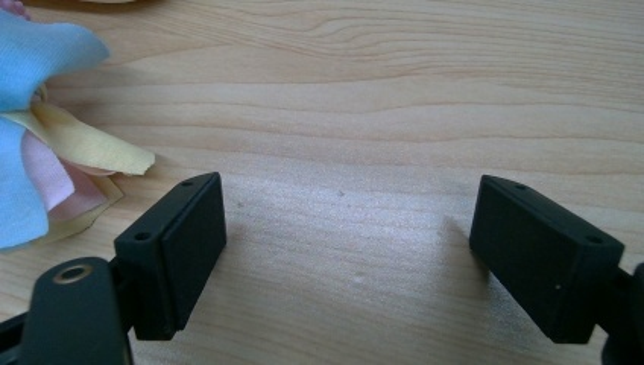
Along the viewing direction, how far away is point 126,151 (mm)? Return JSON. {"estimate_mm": 101}
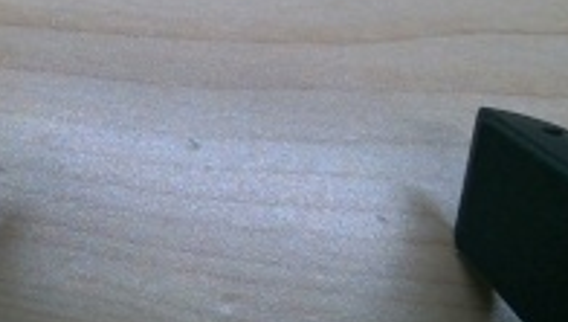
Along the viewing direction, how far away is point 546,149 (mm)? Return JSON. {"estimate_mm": 83}
